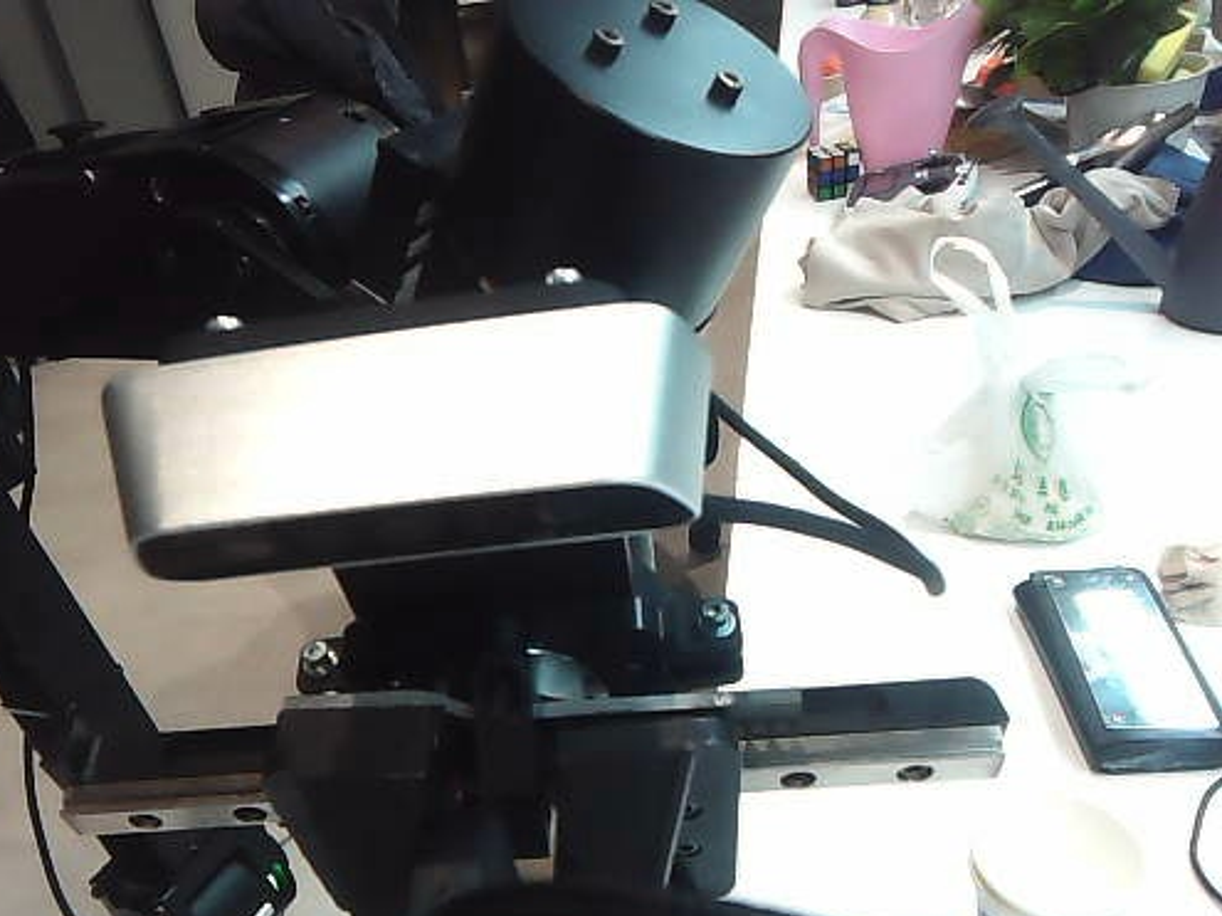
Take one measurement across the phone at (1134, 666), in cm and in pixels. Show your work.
Real size ~ 8.9 cm
Edge pixels: (1062, 702), (1183, 642)
Size in the image = sqrt((1183 - 1062)**2 + (702 - 642)**2) = 135 px
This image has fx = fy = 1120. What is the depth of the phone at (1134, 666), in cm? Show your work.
Distance = focal length * real size / size in the image = 1120 * 8.9 / 135 = 73.8 cm
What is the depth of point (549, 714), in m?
0.189
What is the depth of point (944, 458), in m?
0.886
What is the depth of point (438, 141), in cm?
22.4
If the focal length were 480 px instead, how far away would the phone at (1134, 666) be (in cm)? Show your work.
Distance = focal length * real size / size in the image = 480 * 8.9 / 135 = 31.6 cm
